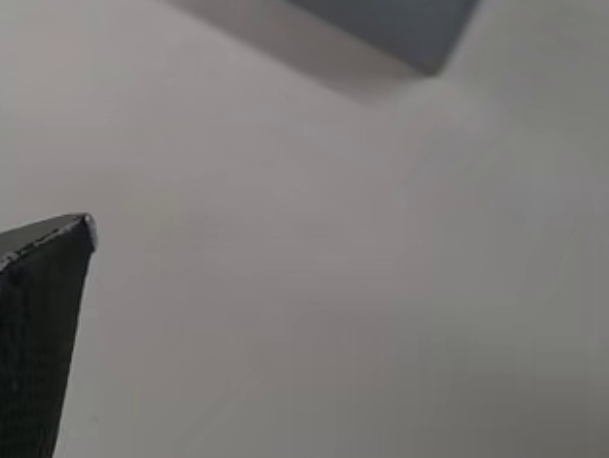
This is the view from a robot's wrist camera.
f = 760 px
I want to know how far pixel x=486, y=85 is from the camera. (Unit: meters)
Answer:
It's roughly 0.270 m from the lens.
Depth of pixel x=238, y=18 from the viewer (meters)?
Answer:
I'd say 0.271 m.
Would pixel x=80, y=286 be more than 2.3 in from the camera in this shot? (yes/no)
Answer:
yes
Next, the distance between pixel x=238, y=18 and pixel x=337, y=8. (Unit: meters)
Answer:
Estimated: 0.036 m.
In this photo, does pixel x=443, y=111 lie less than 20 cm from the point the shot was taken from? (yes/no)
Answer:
no
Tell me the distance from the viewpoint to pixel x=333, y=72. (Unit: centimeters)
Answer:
Its depth is about 26.7 cm.
